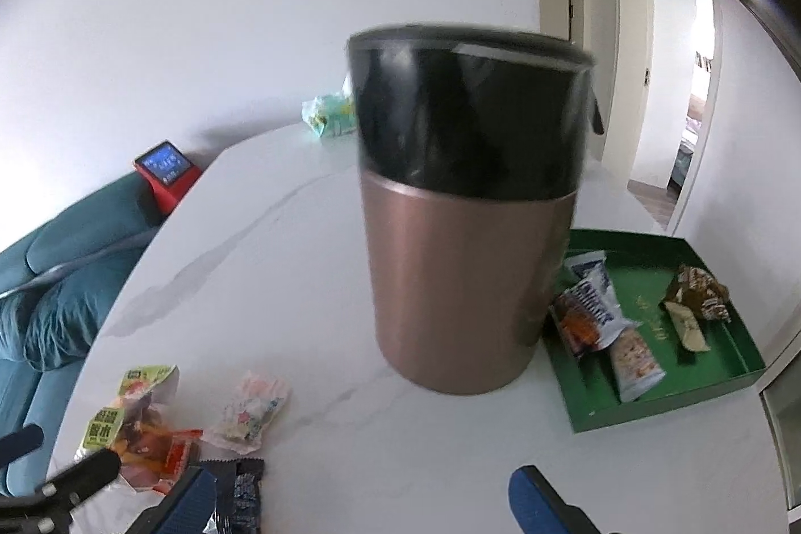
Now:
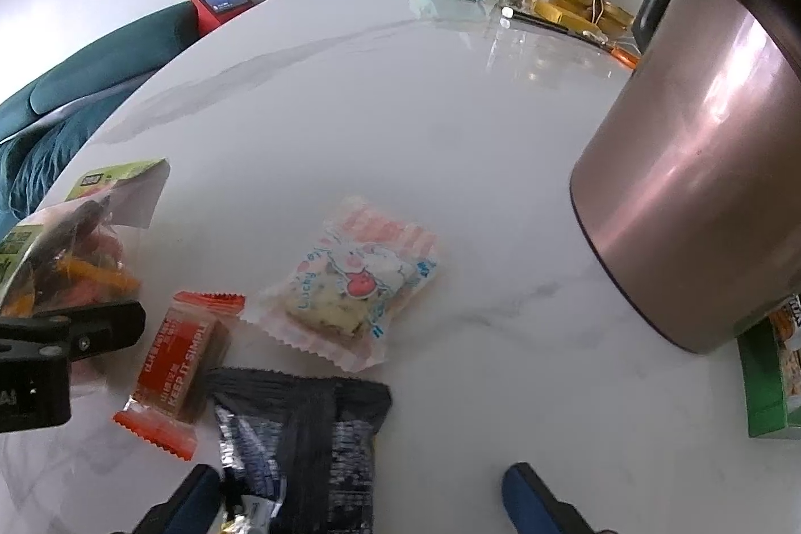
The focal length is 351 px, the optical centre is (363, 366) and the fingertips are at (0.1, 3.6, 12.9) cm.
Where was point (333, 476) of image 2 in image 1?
[235, 496]
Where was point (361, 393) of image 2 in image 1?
[249, 463]
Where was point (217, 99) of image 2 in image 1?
[177, 305]
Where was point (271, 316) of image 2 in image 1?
[213, 436]
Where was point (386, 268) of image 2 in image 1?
[254, 407]
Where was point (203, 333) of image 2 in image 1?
[187, 447]
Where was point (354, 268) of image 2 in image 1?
[240, 411]
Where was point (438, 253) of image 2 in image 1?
[286, 391]
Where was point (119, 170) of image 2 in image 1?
[150, 370]
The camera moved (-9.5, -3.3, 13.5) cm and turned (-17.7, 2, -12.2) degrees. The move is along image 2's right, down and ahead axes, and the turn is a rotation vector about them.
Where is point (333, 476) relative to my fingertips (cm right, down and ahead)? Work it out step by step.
In image 1: (235, 496)
Lens distortion: too large to triangulate
Depth by eye ~ 9.3 cm
Right of the camera = (x - centre x) * depth / focal length = (333 - 363) * 9.3 / 351 = -0.8 cm
Down from the camera = (y - centre y) * depth / focal length = (476 - 366) * 9.3 / 351 = 2.9 cm
Offset = (right, down, depth) - fingertips = (-0.8, 2.9, 9.3) - (0.1, 3.6, 12.9) = (-0.9, -0.7, -3.6) cm
Between the fingers? maybe
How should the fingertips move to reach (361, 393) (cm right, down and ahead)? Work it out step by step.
In image 1: (249, 463)
Lens distortion: too large to triangulate
Depth by eye ~ 11.2 cm
Right of the camera = (x - centre x) * depth / focal length = (361 - 363) * 11.2 / 351 = -0.1 cm
Down from the camera = (y - centre y) * depth / focal length = (393 - 366) * 11.2 / 351 = 0.9 cm
Offset = (right, down, depth) - fingertips = (-0.1, 0.9, 11.2) - (0.1, 3.6, 12.9) = (-0.2, -2.7, -1.7) cm
Between the fingers? no
